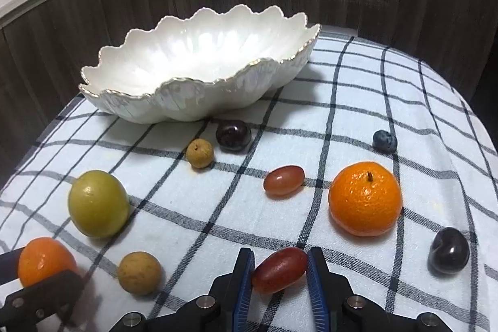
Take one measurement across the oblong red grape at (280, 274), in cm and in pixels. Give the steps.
Physical size ≈ 1.8 cm
Edges: (271, 254), (287, 287)
Apparent size = √((287 - 271)² + (287 - 254)²) = 37 px
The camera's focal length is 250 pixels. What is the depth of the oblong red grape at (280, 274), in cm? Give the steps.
Depth = focal length × physical size / apparent size = 250 × 1.8 / 37 = 12.2 cm
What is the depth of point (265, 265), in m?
0.118
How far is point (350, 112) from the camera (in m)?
0.235
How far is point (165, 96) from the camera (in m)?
0.161
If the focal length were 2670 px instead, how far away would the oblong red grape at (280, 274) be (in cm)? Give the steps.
Depth = focal length × physical size / apparent size = 2670 × 1.8 / 37 = 129.9 cm
